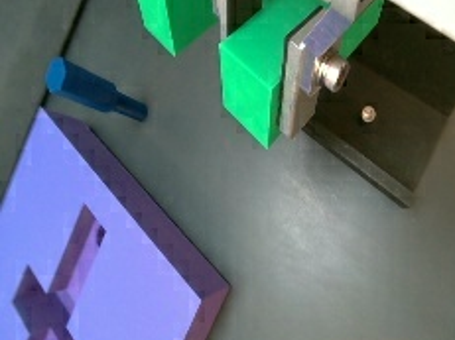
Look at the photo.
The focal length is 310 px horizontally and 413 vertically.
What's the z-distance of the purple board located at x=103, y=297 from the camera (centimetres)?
25.6 centimetres.

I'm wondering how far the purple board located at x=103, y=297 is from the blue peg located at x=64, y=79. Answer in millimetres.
137 millimetres.

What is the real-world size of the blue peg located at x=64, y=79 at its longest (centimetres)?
9.8 centimetres.

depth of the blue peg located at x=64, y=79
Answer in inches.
9.3 inches.

